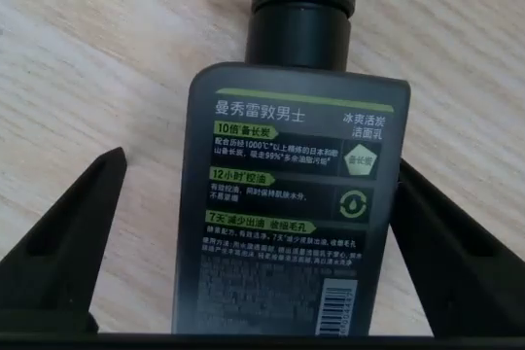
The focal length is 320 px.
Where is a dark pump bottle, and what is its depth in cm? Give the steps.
Location: (297, 122)
Edges: (184, 160), (395, 177)
Apparent size = sqrt((395 - 184)^2 + (177 - 160)^2) = 212 px
True size ≈ 5.9 cm
Distance = focal length * true size / apparent size = 320 * 5.9 / 212 = 8.9 cm
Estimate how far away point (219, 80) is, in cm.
8.5
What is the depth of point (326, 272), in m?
0.092
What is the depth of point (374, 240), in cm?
9.0
